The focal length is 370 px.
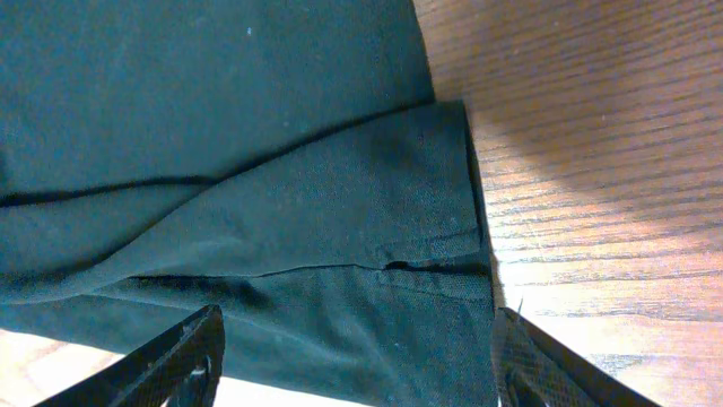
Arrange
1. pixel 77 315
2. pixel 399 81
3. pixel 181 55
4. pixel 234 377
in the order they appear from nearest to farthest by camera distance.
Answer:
pixel 399 81, pixel 181 55, pixel 234 377, pixel 77 315

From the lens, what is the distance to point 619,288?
0.141m

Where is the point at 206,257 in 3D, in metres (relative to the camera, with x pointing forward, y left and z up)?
(0.212, 0.088, -0.032)

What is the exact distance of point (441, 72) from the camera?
153 millimetres

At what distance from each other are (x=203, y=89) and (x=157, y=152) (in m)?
0.052

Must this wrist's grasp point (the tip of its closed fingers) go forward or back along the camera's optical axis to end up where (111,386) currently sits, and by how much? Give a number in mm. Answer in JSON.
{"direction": "back", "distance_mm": 38}

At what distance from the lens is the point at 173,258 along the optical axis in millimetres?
215

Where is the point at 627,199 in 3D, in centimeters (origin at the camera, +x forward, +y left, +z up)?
(13.6, -10.1, 0.1)

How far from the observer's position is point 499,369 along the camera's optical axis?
0.090 metres

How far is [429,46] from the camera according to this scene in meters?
0.153

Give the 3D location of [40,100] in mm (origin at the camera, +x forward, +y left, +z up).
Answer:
(252, 221, 71)

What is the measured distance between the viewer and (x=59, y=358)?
297 mm

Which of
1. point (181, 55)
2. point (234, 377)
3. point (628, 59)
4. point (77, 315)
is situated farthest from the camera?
point (77, 315)

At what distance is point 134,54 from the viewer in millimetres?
213

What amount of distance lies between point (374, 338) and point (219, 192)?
0.112 metres

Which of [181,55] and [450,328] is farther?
[181,55]

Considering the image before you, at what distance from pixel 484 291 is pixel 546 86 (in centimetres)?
8.7

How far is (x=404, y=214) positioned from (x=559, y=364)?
0.346 ft

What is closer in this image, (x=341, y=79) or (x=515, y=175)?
(x=515, y=175)

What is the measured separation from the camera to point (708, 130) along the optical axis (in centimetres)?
12.4

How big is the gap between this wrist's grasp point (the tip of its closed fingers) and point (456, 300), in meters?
0.084

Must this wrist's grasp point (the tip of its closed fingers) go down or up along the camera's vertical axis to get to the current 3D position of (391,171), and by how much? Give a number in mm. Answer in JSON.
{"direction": "up", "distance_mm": 49}

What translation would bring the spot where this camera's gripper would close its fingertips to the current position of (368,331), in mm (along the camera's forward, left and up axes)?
(89, -6, -30)

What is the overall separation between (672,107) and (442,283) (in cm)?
10.7

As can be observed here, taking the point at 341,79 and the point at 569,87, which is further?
the point at 341,79

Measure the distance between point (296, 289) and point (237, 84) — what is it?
0.370ft

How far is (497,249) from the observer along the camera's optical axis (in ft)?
0.512
